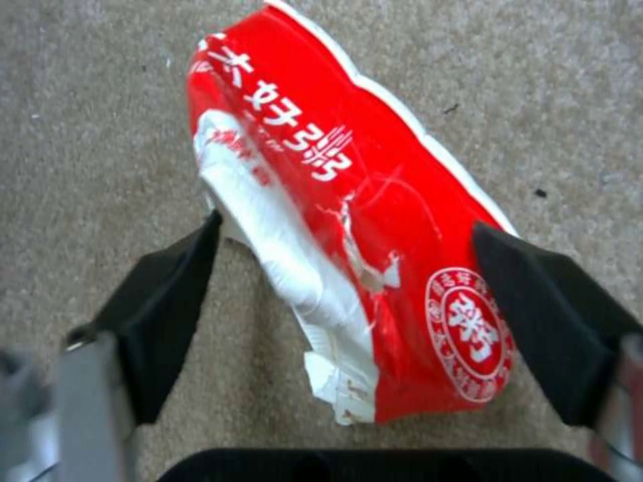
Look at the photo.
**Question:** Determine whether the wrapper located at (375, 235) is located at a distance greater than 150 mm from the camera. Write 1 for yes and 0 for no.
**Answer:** 0

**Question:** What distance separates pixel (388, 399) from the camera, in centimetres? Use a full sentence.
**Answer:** Measured from the camera, pixel (388, 399) is 11.2 cm away.

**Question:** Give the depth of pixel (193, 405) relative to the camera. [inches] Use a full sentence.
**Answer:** Pixel (193, 405) appears at a camera distance of 5.8 in.

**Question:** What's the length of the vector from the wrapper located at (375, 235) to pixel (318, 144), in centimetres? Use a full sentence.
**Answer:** Pixel (318, 144) lies at a distance from the wrapper located at (375, 235) of about 3.6 cm.

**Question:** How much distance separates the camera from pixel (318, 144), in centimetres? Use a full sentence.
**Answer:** Pixel (318, 144) is at a depth of 12.8 cm.

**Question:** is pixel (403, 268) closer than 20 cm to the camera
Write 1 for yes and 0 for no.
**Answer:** 1

